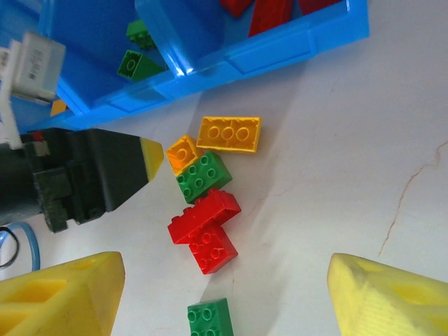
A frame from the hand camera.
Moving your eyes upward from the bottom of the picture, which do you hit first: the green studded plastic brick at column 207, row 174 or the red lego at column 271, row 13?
the green studded plastic brick
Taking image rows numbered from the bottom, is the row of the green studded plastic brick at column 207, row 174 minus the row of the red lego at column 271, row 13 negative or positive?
negative
